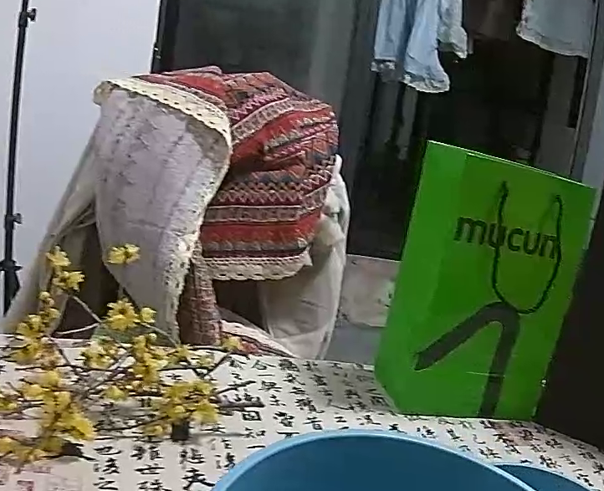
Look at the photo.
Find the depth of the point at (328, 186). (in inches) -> about 47.8 in
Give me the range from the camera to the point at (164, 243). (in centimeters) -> about 99.6 cm
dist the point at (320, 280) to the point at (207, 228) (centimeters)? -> about 28.4 cm
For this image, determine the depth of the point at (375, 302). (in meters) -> about 3.240 m
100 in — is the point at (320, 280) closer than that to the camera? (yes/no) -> yes
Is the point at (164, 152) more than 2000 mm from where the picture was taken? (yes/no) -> no
